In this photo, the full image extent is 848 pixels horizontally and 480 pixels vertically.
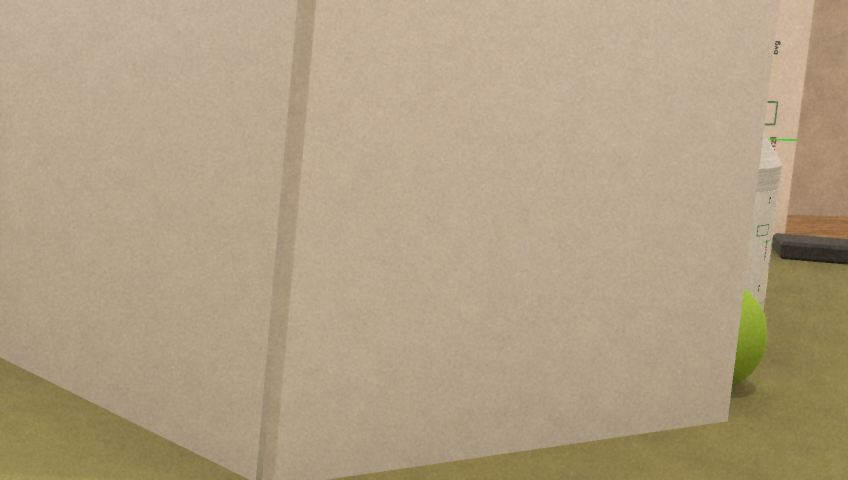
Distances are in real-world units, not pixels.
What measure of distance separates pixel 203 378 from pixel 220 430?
2.5 centimetres

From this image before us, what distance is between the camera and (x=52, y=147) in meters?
1.26

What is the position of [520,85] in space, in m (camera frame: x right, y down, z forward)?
(0.043, -0.069, 1.187)

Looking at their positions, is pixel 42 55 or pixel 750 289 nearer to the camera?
pixel 42 55

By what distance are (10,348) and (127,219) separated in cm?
12.7

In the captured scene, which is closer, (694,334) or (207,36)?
(207,36)

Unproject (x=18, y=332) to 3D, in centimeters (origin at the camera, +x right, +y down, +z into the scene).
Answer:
(-19.8, 4.5, 129.7)

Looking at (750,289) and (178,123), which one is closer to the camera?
(178,123)

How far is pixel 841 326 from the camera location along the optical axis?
5.116 ft

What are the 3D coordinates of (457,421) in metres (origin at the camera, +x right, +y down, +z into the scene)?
(0.015, 0.083, 1.208)

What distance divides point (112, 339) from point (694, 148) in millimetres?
291

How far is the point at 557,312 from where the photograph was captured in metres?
1.23

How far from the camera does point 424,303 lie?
117.9 centimetres

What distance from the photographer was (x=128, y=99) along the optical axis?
47.65 inches

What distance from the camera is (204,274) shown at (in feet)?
3.84

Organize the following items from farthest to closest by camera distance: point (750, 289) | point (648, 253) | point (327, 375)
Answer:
point (750, 289) → point (648, 253) → point (327, 375)

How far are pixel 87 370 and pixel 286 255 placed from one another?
0.17 metres

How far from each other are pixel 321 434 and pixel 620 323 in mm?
179

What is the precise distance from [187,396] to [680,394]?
0.26m

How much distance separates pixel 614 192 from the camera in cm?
124.0

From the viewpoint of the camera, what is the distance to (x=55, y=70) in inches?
49.49

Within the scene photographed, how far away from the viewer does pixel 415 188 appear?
1161 millimetres

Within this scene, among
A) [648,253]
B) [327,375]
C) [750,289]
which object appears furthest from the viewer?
[750,289]
